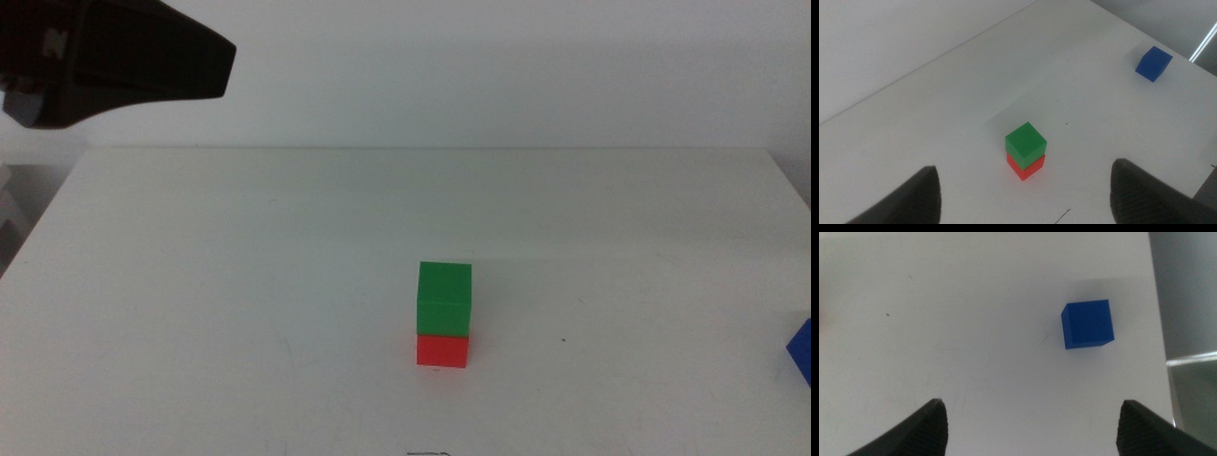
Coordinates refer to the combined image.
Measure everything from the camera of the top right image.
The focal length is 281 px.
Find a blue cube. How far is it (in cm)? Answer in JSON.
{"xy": [1153, 63], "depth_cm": 62.7}
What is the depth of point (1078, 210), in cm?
50.3
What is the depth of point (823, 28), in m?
0.48
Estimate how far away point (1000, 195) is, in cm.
52.0
